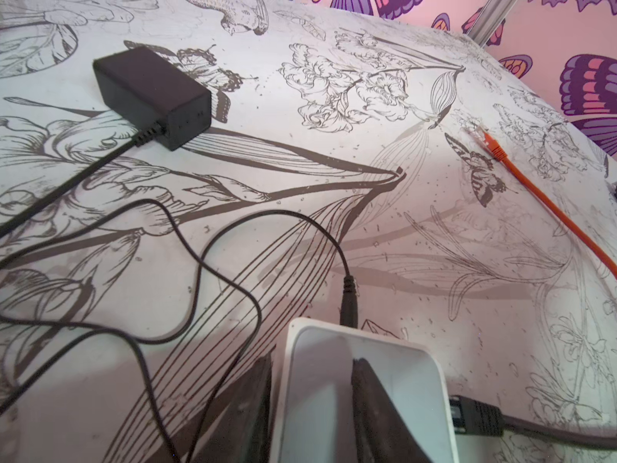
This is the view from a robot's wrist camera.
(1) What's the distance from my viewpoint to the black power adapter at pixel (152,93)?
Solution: 136 mm.
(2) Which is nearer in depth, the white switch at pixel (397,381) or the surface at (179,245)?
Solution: The white switch at pixel (397,381).
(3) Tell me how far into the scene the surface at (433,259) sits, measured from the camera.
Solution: 174 mm.
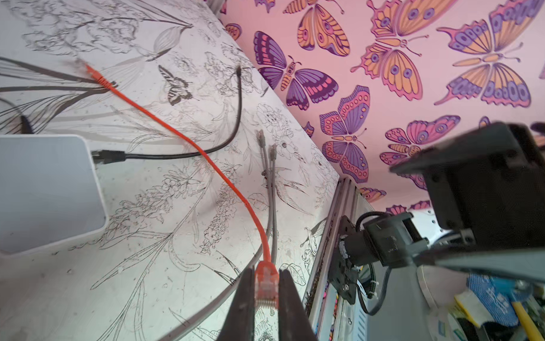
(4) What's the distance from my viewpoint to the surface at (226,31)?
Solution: 711 mm.
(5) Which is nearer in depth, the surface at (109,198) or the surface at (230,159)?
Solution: The surface at (109,198).
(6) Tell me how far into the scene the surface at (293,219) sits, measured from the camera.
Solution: 415 mm.
